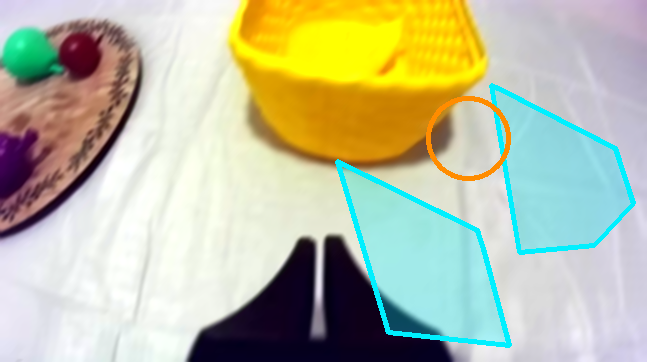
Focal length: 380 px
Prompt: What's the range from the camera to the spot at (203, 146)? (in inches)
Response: 11.9 inches.

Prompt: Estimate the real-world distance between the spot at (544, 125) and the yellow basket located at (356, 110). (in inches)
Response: 9.7 inches.

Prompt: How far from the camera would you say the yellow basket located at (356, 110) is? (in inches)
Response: 9.2 inches.

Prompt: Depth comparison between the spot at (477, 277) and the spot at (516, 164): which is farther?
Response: The spot at (516, 164).

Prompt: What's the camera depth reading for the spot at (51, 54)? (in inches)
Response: 12.7 inches.

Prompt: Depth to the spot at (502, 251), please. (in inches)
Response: 10.9 inches.

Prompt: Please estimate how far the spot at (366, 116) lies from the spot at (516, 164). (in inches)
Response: 6.9 inches.

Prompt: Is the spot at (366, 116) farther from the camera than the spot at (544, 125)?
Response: No.

